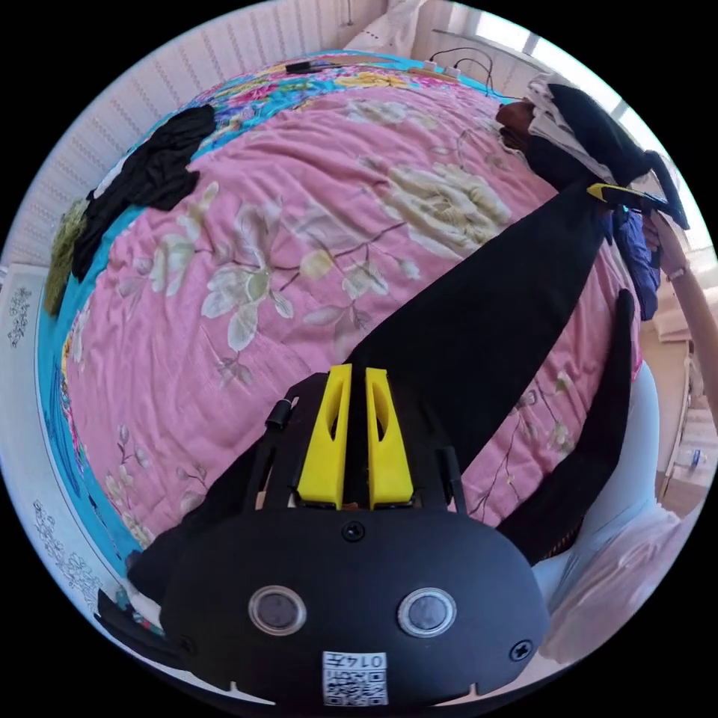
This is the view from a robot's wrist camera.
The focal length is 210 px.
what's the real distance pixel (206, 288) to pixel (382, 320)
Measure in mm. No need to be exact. Around 200 millimetres.
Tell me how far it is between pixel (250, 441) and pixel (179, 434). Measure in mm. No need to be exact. That's roughly 94 millimetres.
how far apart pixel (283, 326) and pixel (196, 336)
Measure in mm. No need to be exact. Close to 103 millimetres.
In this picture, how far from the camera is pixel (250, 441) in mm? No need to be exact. Roughly 179 millimetres from the viewpoint.
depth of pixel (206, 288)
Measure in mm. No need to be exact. I'd say 190 millimetres.
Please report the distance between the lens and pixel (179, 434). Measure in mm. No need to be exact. Around 173 millimetres.
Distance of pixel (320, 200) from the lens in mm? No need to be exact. It's about 198 millimetres away.
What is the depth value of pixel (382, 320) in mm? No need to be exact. The depth is 198 millimetres.
